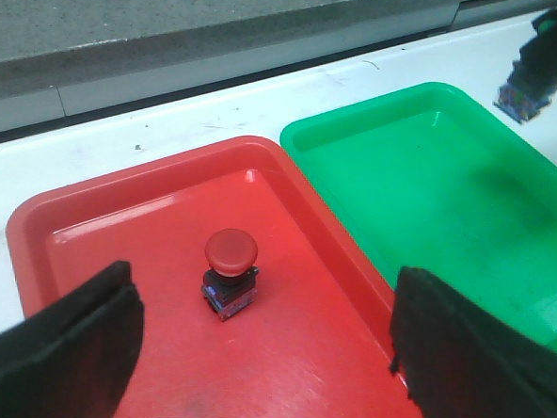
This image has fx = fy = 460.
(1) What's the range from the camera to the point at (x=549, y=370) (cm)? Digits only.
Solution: 7.2
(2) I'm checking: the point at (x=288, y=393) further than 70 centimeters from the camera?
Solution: Nope
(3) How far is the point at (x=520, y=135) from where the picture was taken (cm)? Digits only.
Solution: 57.9
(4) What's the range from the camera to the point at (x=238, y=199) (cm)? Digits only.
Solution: 46.3
